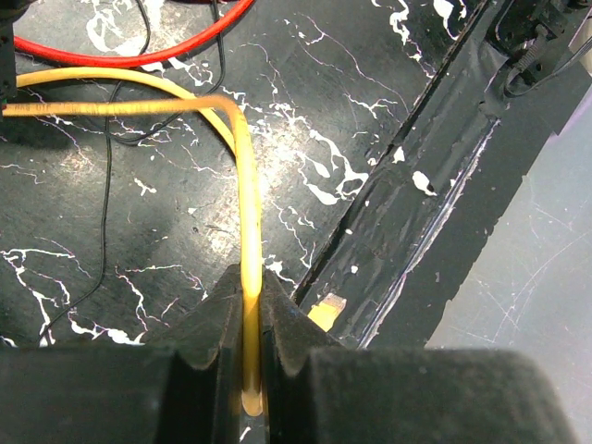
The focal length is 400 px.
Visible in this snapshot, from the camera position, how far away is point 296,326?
0.089 meters

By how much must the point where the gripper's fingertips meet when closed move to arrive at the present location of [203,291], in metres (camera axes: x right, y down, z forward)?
(-0.048, 0.030, 0.127)

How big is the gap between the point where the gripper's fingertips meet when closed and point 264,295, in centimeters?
3.9

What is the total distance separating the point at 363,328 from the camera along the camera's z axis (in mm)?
325

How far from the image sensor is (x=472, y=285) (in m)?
0.361

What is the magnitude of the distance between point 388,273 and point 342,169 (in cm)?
9.3

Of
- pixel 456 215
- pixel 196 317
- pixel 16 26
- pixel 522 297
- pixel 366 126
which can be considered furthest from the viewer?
pixel 522 297

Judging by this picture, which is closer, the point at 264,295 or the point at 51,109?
the point at 264,295

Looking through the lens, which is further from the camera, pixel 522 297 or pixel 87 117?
pixel 522 297

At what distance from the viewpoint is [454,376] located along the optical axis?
0.033 meters

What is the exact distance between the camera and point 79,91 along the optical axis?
23.5cm

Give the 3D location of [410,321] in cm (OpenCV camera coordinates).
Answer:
(9.4, 8.2, 34.0)

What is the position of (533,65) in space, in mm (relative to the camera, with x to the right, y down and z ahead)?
(197, -131, 352)

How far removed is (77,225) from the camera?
241 mm

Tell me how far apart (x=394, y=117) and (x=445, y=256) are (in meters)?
0.124

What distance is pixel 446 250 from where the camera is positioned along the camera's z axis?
0.347 m

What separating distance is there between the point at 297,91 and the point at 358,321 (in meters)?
0.183

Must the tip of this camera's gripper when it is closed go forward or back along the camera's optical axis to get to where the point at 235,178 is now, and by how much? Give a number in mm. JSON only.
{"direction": "forward", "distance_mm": 128}

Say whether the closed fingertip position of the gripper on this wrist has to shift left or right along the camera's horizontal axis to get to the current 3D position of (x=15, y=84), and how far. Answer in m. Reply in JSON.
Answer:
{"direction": "left", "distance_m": 0.102}

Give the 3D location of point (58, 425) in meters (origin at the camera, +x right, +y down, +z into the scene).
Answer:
(-0.017, 0.015, 0.028)

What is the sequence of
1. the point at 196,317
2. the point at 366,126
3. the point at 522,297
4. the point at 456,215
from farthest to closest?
the point at 522,297 → the point at 456,215 → the point at 366,126 → the point at 196,317

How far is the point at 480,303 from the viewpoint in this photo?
1.203 feet

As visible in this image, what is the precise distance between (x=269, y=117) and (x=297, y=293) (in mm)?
130

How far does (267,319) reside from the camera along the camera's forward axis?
0.307ft

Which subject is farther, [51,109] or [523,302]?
[523,302]

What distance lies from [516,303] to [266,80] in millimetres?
300

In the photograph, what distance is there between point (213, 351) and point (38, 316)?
22.4 centimetres
